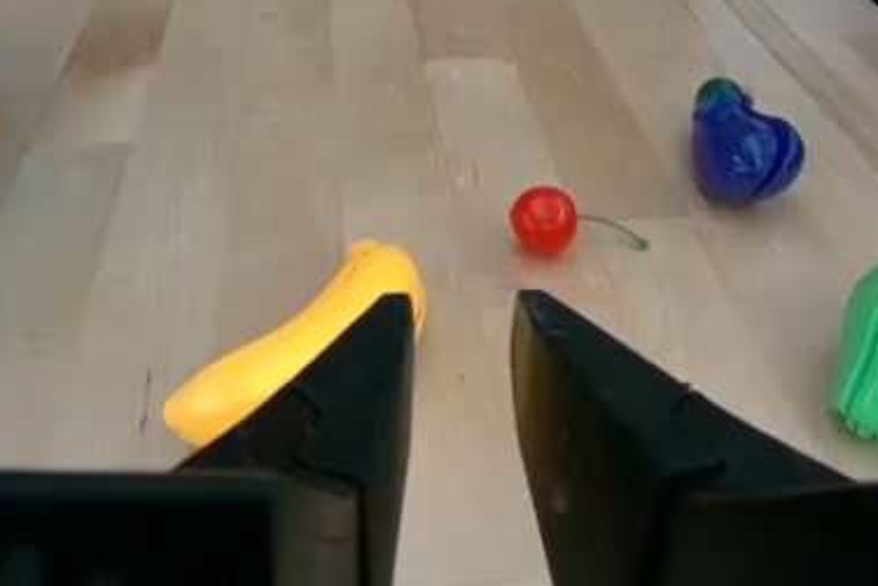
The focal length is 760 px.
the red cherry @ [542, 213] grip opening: 2.4 cm.
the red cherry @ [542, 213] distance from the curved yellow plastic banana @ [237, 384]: 12.8 cm.
